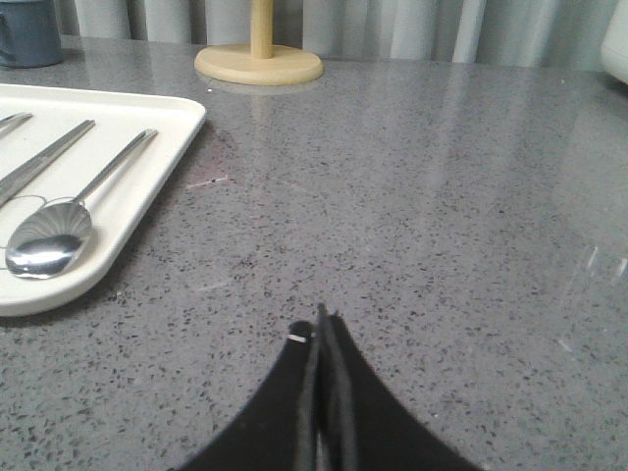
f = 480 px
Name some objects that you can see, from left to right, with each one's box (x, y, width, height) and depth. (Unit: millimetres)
- white tray: [0, 84, 205, 233], 283 mm
- dark blue mug: [0, 0, 63, 68], 494 mm
- metal spoon: [5, 130, 152, 149], 235 mm
- wooden paper towel holder: [194, 0, 129, 85], 544 mm

